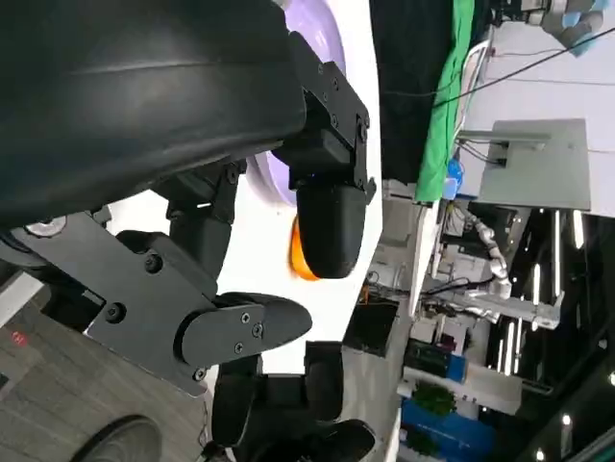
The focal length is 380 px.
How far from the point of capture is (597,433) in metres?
3.781

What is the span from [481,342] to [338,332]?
4774mm

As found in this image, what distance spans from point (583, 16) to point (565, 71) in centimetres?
82.5

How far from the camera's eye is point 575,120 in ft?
4.889

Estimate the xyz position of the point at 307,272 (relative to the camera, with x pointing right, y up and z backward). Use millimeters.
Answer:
(-6, -48, -450)

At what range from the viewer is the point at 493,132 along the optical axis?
1.481 meters

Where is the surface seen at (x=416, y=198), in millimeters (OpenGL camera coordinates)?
(293, 95, -1071)

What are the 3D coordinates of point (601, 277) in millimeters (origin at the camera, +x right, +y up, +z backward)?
(3118, -491, -4045)

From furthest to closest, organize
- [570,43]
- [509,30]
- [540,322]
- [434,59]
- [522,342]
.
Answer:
[522,342], [540,322], [509,30], [570,43], [434,59]

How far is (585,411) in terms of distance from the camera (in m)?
3.854

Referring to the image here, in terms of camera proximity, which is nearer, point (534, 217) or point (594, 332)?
point (594, 332)

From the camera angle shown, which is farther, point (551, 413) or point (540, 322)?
point (551, 413)

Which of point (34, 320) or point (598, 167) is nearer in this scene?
point (34, 320)

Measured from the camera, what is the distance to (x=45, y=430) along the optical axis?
2.936 ft

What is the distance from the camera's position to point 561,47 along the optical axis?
69.96 inches

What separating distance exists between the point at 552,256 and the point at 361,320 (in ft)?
11.145

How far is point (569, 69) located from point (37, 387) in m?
2.444

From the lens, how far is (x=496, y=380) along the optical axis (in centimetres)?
460.6

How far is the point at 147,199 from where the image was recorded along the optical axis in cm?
23.5

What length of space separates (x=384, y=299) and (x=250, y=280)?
7.688 ft

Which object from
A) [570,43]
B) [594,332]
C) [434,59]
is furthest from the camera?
[594,332]

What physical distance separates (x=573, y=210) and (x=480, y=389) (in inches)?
161.44

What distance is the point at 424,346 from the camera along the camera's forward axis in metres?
4.868
